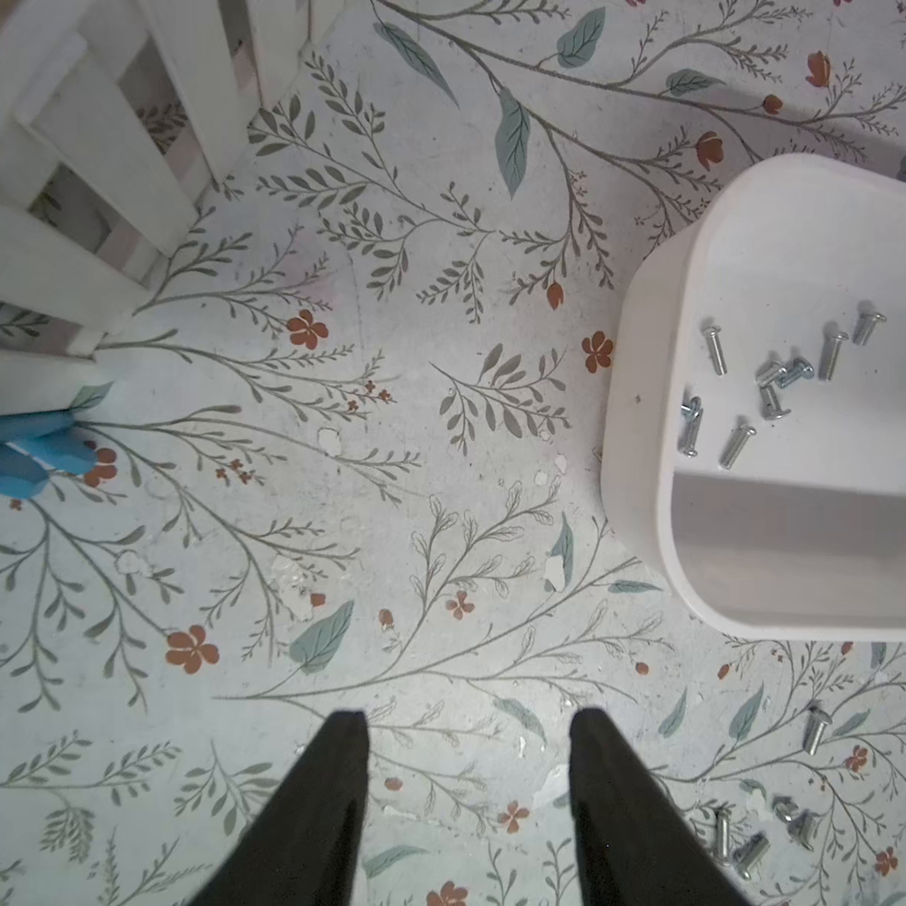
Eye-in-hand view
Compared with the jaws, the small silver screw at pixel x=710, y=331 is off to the right.
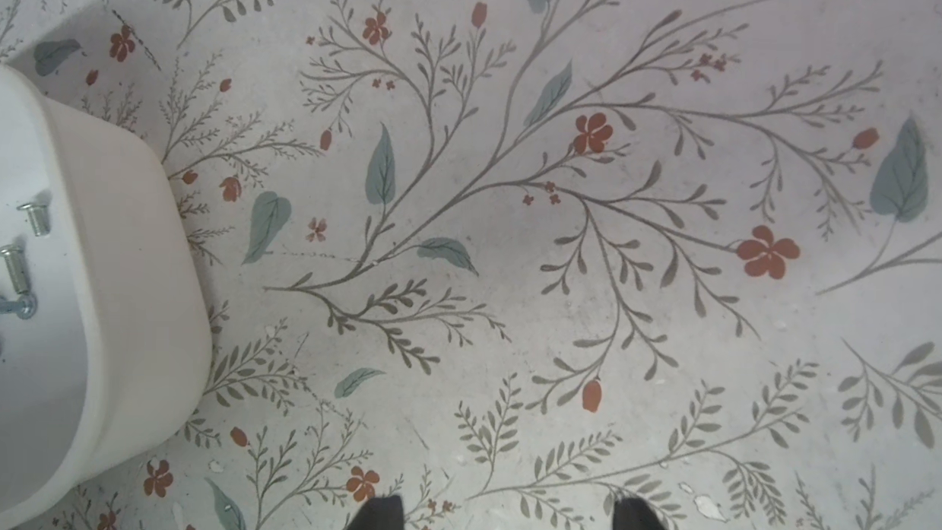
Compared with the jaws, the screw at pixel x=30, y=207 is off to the left.
